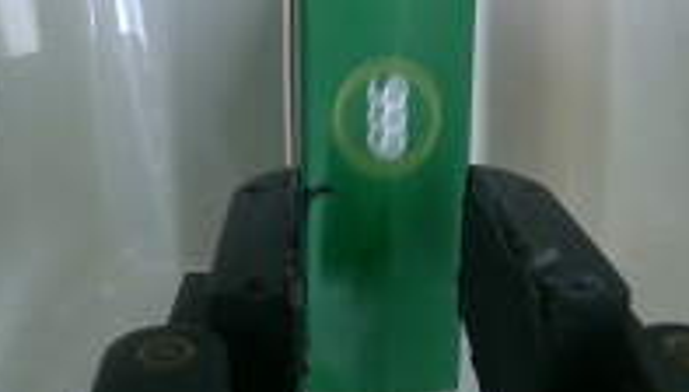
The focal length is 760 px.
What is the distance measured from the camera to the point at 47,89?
0.789ft

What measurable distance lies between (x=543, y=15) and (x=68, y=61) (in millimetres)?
158

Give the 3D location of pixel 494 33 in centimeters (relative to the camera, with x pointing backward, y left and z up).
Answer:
(-25.6, -5.0, 5.4)

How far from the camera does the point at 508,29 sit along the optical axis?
256mm

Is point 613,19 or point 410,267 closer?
point 410,267

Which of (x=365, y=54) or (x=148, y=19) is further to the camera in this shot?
(x=148, y=19)

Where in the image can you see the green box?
(382, 106)

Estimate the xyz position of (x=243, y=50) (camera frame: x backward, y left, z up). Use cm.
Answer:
(-25.2, 3.4, 4.8)

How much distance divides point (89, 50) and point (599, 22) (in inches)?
6.50

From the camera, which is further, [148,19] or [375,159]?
[148,19]

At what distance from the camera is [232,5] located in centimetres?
25.0

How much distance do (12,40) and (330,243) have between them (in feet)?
0.584

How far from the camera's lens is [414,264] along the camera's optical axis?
0.096 meters

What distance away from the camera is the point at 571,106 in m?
0.252

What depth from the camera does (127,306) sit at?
0.258 m

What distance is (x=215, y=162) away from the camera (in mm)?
259

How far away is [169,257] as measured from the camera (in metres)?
0.263

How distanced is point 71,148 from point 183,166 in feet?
0.121
